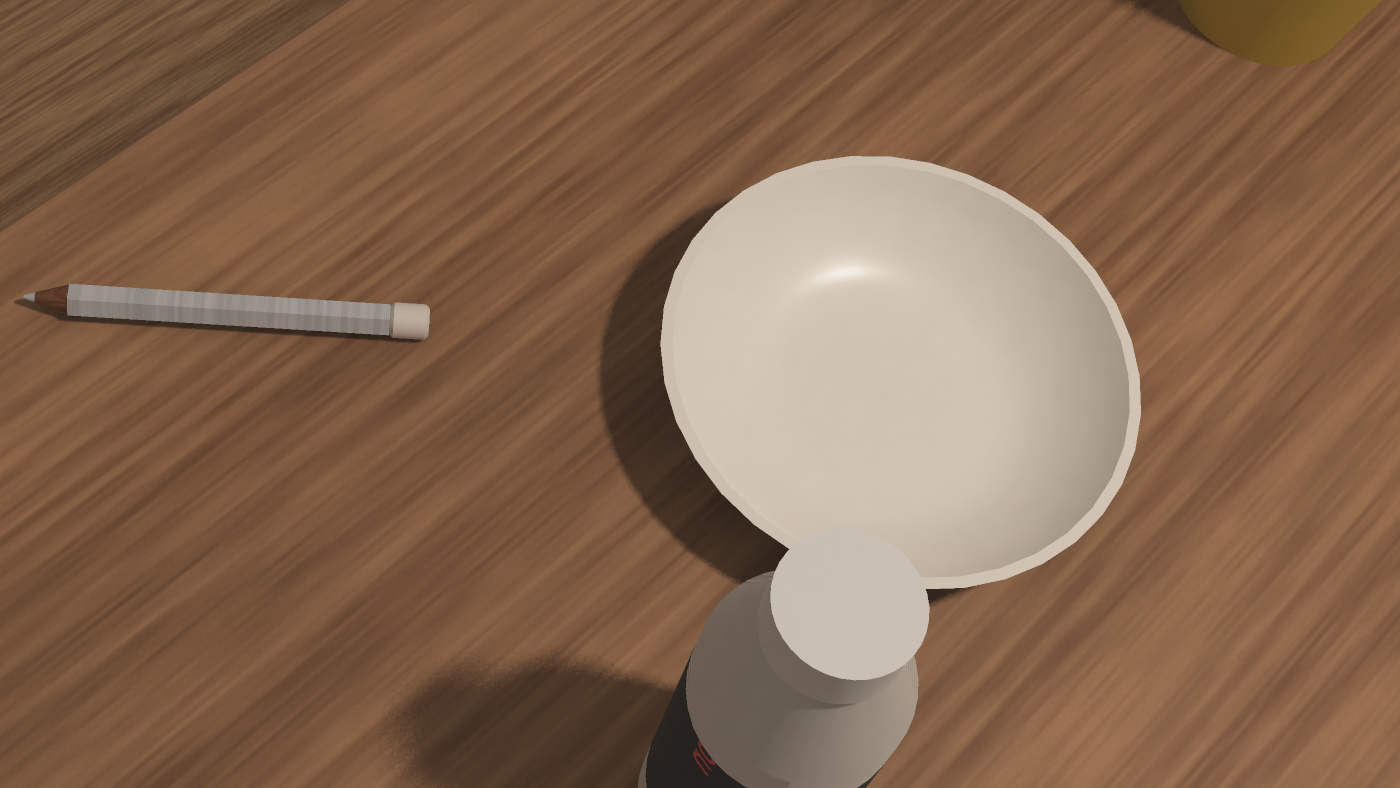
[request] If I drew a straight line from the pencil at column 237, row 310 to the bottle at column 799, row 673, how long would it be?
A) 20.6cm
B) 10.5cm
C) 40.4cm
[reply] A
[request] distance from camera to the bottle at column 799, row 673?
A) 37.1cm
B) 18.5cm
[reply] A
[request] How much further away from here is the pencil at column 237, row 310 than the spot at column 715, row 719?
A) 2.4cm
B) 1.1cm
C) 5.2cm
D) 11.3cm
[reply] D
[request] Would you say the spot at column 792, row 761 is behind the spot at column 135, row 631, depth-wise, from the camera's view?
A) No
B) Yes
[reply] A
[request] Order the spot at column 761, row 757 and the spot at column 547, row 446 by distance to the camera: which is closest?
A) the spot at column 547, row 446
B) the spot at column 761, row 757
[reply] B
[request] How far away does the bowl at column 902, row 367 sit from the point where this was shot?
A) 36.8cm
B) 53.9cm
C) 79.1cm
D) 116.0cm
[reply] B
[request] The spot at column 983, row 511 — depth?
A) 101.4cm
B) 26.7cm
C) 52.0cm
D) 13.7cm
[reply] C
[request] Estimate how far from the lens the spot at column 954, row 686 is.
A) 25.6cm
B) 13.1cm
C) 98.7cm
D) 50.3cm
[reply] D
